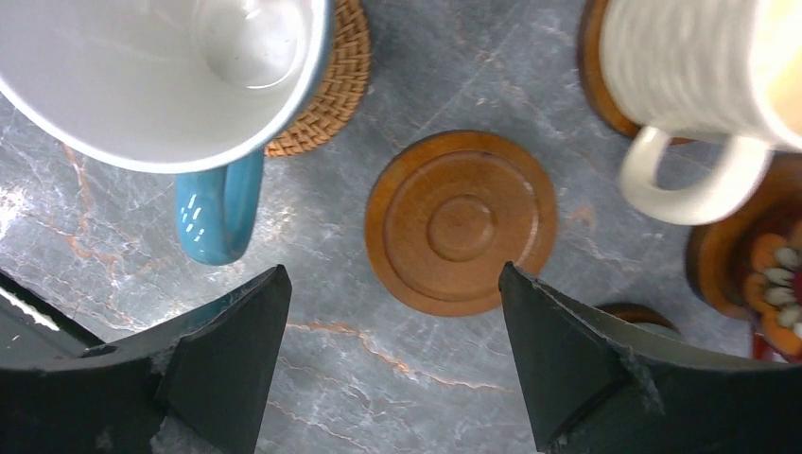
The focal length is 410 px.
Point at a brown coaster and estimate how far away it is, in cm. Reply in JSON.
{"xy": [461, 217], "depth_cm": 22.9}
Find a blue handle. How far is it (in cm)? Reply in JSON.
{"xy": [218, 191], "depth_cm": 12.6}
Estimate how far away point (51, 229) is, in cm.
21.8
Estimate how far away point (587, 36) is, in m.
0.200
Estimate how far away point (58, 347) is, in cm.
24.2
